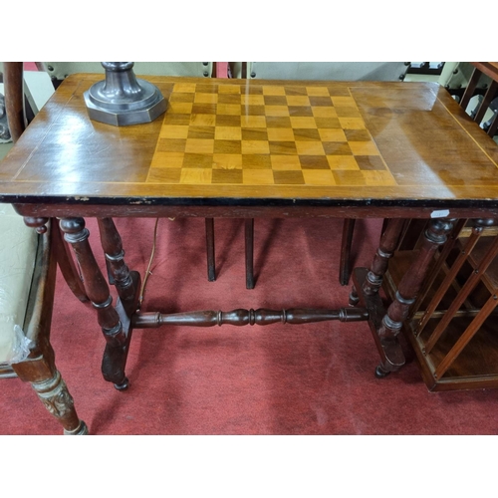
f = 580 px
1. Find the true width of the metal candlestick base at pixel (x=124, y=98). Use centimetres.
The metal candlestick base at pixel (x=124, y=98) is approximately 16.2 centimetres in width.
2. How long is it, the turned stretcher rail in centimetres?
A ruler laid along the turned stretcher rail would read about 59.2 centimetres.
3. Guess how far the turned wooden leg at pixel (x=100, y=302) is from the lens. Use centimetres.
The turned wooden leg at pixel (x=100, y=302) has a depth from the camera of 127.4 centimetres.
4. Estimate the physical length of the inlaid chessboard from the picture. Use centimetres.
The estimated length of the inlaid chessboard is 41.3 centimetres.
